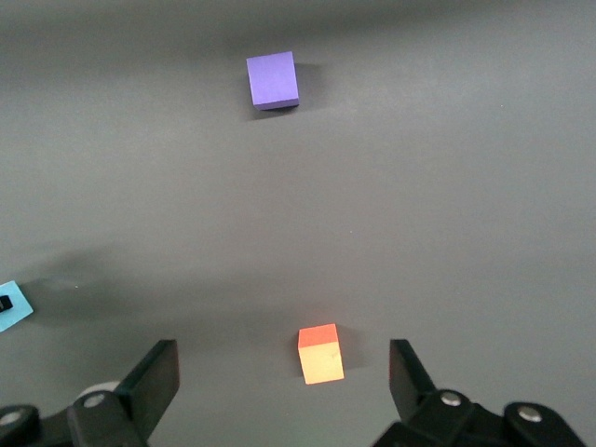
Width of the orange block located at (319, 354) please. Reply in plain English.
Approximately 6.1 cm.
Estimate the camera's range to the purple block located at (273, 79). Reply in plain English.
47.4 cm from the camera.
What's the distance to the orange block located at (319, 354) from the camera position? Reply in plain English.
The depth is 53.7 cm.
